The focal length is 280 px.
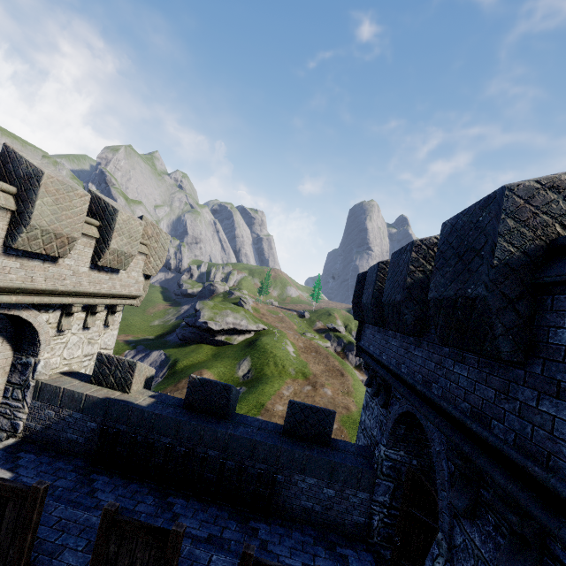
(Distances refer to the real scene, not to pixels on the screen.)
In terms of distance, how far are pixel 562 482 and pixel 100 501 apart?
332 inches

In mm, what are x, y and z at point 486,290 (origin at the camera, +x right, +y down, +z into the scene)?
(2072, 76, 2877)

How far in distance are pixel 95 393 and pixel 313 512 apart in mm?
6691

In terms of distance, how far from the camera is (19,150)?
6.47 meters

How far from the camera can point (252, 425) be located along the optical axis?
26.7 feet

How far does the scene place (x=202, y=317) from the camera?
4906cm

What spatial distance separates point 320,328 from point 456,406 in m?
65.0

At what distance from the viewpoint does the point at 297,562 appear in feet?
19.8

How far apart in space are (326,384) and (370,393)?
1305 inches

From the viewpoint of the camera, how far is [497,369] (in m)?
3.17

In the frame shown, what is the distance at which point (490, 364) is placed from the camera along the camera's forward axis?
130 inches

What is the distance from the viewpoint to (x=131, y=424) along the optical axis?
7.72 m

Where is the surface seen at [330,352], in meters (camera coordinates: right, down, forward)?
(8.62, 12.65, 51.56)

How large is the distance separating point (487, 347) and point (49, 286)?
9.41 meters

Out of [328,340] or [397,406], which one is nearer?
[397,406]

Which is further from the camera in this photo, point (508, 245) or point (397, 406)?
point (397, 406)

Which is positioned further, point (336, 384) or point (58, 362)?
point (336, 384)

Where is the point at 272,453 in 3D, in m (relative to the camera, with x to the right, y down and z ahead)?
(-0.26, 4.42, 7.34)

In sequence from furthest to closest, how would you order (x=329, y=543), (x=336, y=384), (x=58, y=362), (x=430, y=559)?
(x=336, y=384)
(x=58, y=362)
(x=329, y=543)
(x=430, y=559)

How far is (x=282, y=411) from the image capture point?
105 ft

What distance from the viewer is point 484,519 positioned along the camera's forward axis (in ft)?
11.6

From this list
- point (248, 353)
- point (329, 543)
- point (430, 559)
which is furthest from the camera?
point (248, 353)

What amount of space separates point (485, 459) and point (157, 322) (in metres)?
73.1
